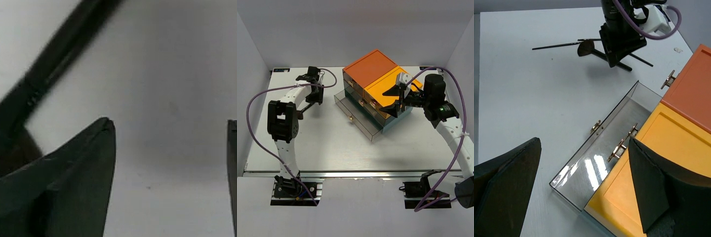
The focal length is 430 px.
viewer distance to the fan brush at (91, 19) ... 0.180 meters
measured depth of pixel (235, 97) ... 0.189 meters
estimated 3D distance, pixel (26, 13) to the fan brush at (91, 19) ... 0.031 meters
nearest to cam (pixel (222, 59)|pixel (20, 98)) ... Pixel (222, 59)
